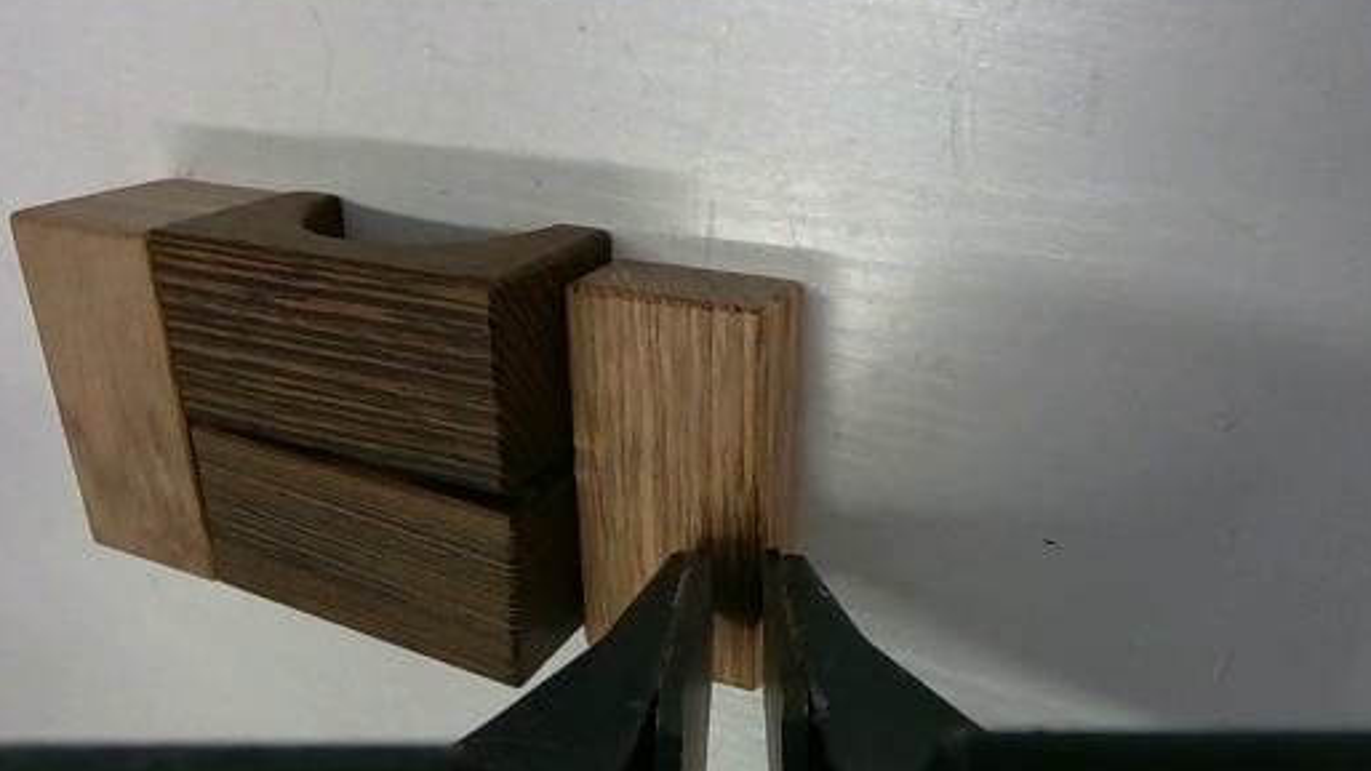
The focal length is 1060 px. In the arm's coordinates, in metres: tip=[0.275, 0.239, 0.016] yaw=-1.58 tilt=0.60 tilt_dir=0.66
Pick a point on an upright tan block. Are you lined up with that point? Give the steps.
Upright tan block: at (684, 433)
Spot straight below the gripper: (734, 574)
Gap right in the picture: about -0.005 m
Gap up in the picture: about 0.022 m
Picture right, in the arm's axes = (cos(yaw), sin(yaw)) = (cos(-1.58), sin(-1.58)) = (-0.009, -1.000)
Picture up, in the arm's axes = (-sin(yaw), cos(yaw)) = (1.000, -0.009)
Move = gap right * picture right + gap up * picture up = -0.005 * (-0.009, -1.000) + 0.022 * (1.000, -0.009) = (0.022, 0.005) m
Goal = tip + move = (0.275, 0.239) + (0.022, 0.005) = (0.297, 0.244) m
Distance to move = sqrt(0.022^2 + 0.005^2) = 0.023 m
Lined up (within 0.02 m)? 0.023 >= 0.02, so no
